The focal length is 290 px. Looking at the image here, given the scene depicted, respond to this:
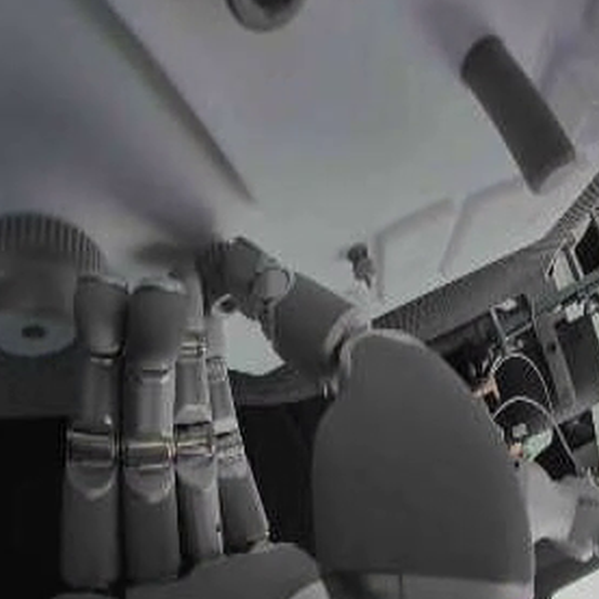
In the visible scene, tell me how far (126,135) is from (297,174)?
0.062 metres

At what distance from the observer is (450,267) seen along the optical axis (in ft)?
0.853

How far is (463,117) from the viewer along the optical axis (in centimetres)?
10.7

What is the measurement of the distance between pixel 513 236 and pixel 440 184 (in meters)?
0.164

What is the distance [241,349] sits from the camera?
9.90 inches

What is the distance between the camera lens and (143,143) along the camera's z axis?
0.076 metres

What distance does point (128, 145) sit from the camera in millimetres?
74

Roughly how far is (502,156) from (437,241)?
0.218 ft

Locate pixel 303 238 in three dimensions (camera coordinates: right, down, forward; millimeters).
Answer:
(2, -25, 151)

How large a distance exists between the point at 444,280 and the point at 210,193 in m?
0.266

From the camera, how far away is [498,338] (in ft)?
3.565

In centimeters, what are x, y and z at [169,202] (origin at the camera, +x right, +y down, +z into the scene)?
(-4.5, -3.0, 9.8)

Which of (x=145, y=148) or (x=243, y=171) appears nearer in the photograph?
(x=145, y=148)

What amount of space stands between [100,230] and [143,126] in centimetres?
3.9

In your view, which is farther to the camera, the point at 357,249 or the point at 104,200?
the point at 357,249

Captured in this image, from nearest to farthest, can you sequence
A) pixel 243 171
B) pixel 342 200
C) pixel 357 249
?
pixel 243 171
pixel 342 200
pixel 357 249

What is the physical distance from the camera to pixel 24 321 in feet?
0.236

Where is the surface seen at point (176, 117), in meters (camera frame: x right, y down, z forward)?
(-0.034, -0.043, 0.075)

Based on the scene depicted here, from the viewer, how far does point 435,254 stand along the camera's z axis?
0.213 meters

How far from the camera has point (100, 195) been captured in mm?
81

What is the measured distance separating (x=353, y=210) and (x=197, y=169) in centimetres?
8.0

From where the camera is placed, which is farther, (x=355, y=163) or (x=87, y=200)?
(x=355, y=163)

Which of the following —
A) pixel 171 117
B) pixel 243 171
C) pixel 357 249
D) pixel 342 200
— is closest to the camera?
pixel 171 117
